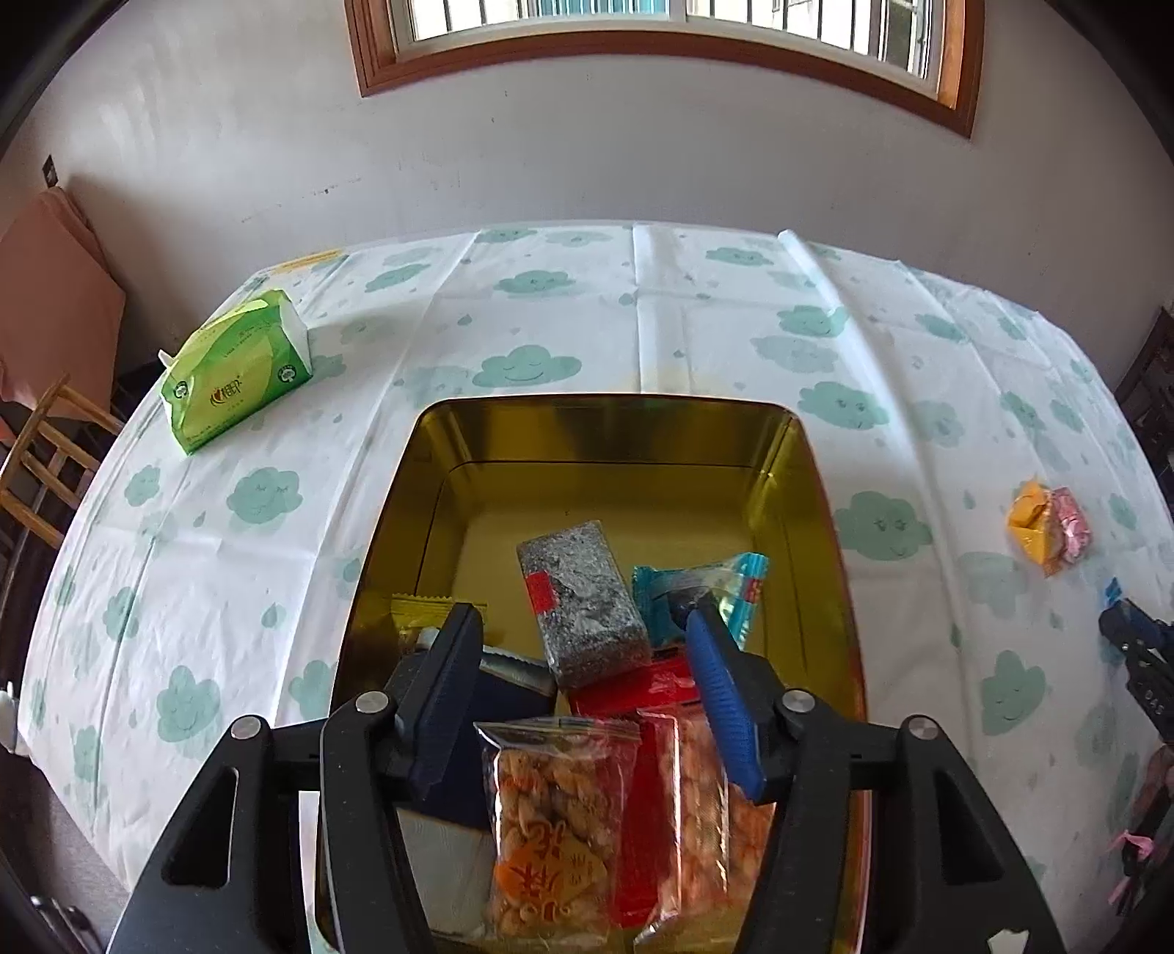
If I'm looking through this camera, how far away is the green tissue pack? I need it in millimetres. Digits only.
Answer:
259
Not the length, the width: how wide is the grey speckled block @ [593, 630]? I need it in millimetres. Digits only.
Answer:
34
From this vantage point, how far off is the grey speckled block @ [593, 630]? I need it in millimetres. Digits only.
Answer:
151
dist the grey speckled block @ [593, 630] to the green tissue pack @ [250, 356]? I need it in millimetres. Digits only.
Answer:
314
